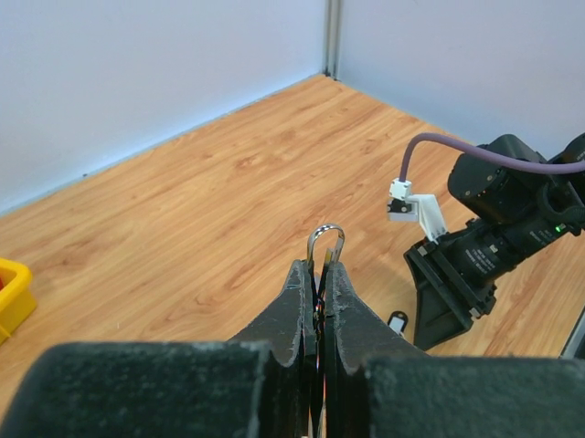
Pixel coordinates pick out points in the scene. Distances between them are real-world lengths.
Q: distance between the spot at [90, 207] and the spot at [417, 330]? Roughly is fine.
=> 516 mm
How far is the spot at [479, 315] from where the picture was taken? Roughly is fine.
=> 374 mm
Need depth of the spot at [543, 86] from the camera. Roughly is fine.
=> 678 mm
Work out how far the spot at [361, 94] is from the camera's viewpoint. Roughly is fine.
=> 896 mm
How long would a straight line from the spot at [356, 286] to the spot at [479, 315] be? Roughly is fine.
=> 177 mm
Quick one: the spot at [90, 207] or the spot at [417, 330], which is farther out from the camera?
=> the spot at [90, 207]
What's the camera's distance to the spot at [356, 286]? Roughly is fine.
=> 522 mm
